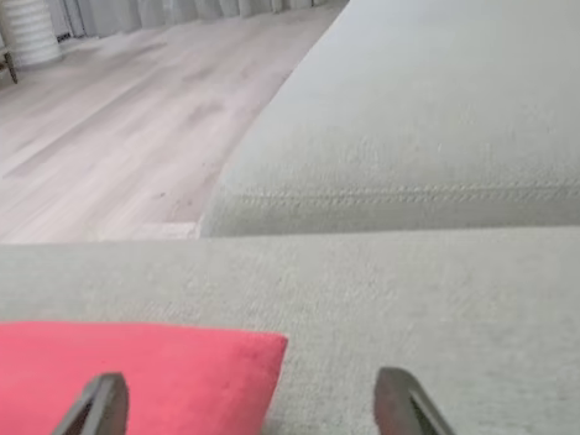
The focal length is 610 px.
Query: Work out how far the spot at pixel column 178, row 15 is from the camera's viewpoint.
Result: About 375.1 centimeters.
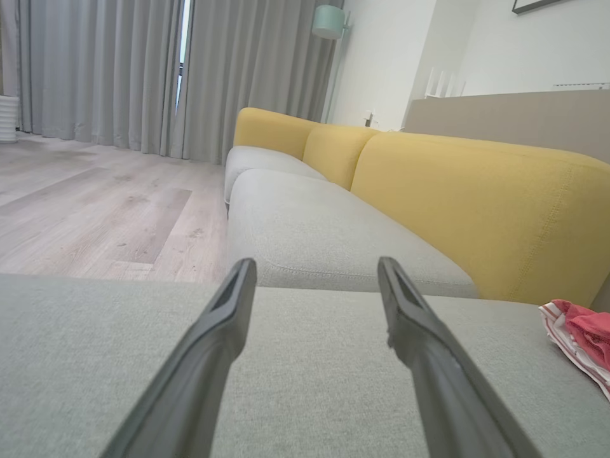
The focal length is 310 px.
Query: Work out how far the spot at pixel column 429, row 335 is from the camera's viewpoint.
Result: About 7.0 centimeters.
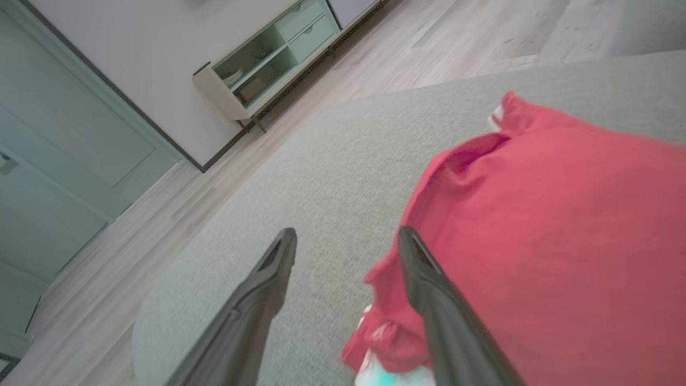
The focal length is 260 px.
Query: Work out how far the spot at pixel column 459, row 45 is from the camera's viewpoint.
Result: About 119.6 centimeters.
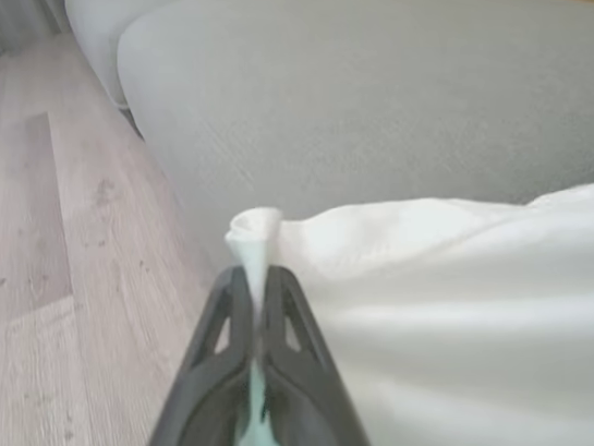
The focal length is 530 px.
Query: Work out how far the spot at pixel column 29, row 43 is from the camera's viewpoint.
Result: About 297.4 centimeters.
